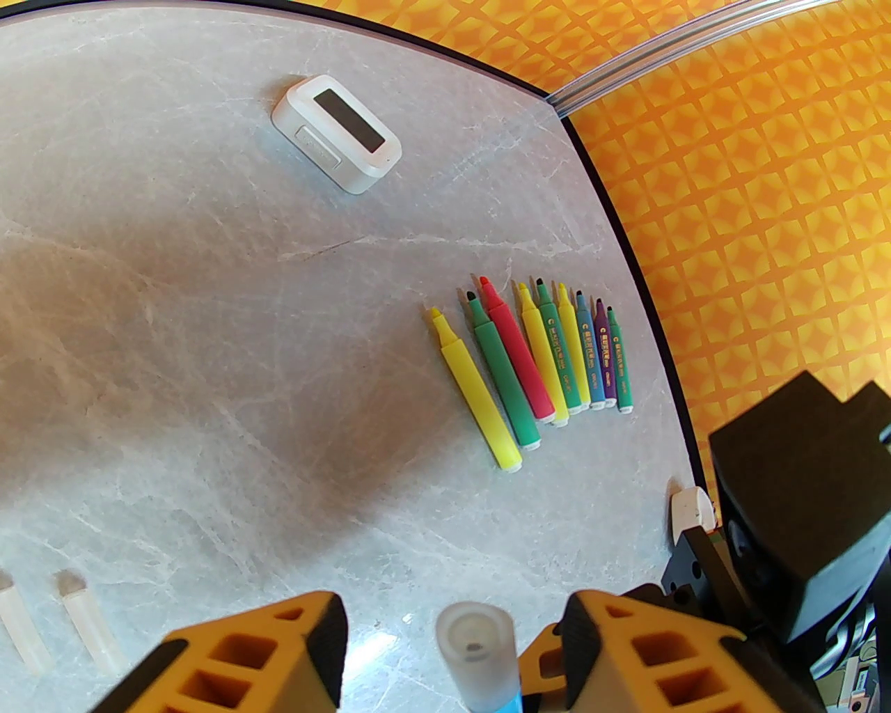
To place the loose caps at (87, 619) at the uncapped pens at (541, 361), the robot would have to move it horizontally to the right in the image.
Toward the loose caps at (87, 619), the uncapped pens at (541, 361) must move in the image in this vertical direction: down.
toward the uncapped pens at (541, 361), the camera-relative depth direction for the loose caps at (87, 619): farther
